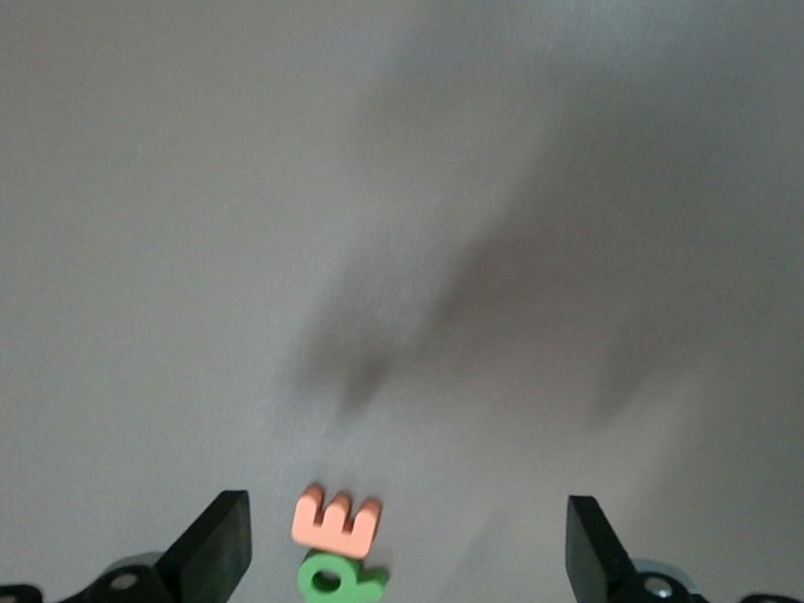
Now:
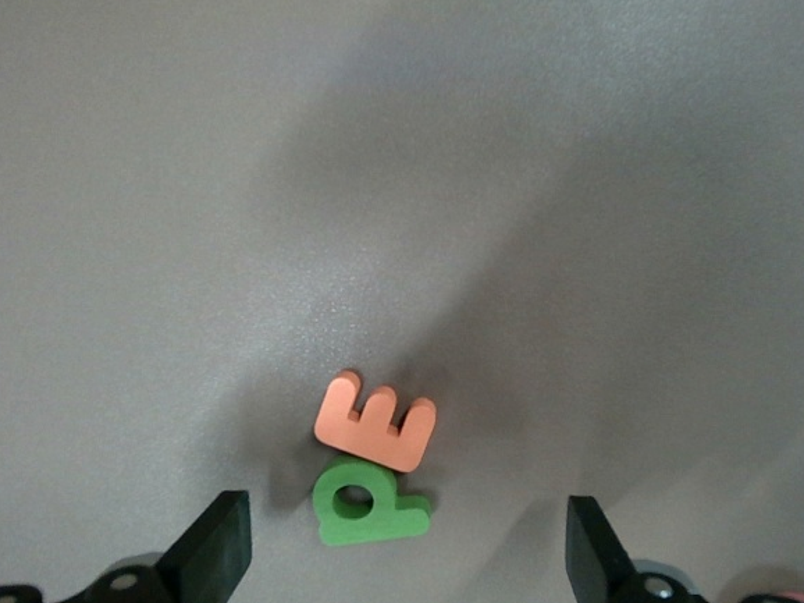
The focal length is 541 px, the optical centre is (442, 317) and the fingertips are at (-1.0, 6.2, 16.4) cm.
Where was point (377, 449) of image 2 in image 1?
[337, 543]
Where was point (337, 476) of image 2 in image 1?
[312, 565]
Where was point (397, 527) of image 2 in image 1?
[360, 596]
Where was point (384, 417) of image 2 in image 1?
[339, 520]
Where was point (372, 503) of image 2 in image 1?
[340, 581]
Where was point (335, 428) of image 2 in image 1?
[306, 532]
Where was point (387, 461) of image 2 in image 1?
[346, 551]
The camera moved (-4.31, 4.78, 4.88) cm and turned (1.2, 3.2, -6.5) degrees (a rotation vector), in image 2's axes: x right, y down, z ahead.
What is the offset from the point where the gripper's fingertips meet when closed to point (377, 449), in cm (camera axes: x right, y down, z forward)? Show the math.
Match in image 1: (337, 543)
Lens distortion: small
With the camera's turn undone = (337, 543) rotated by (-1.2, -3.2, 6.5) degrees = (278, 544)
Disparity in x = 278 - 377 = -99 px
Pixels from centre = 278 - 442 = -164 px
Depth = (focal length * move right - pixels from centre * move ahead) / disparity = (541 * (-4.31) - (-164) * 4.88) / (-99) = (-2331.71 - (-800.32)) / (-99) = -1531.39 / (-99) = 15.5 cm
Right of the camera = (x - centre x) * depth / focal length = (377 - 442) * 15.5 / 541 = -1.9 cm
Down from the camera = (y - centre y) * depth / focal length = (449 - 317) * 15.5 / 541 = 3.8 cm
From the fingertips = (right, down, depth) - fingertips = (-1.9, 3.8, 15.5) - (-1.0, 6.2, 16.4) = (-0.9, -2.4, -0.9) cm
Between the fingers? no
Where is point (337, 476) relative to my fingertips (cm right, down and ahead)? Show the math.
Match in image 1: (312, 565)
Lens distortion: small
With the camera's turn undone = (312, 565) rotated by (-1.2, -3.2, 6.5) degrees = (249, 565)
Disparity in y = 565 - 476 = 89 px
Pixels from centre = 565 - 317 = 248 px
Depth = (focal length * move down - pixels from centre * move ahead) / disparity = (541 * 4.78 - 248 * 4.88) / 89 = (2585.98 - 1210.24) / 89 = 1375.74 / 89 = 15.5 cm
Right of the camera = (x - centre x) * depth / focal length = (337 - 442) * 15.5 / 541 = -3.0 cm
Down from the camera = (y - centre y) * depth / focal length = (476 - 317) * 15.5 / 541 = 4.6 cm
From the fingertips = (right, down, depth) - fingertips = (-3.0, 4.6, 15.5) - (-1.0, 6.2, 16.4) = (-2.0, -1.6, -0.9) cm
Between the fingers? maybe
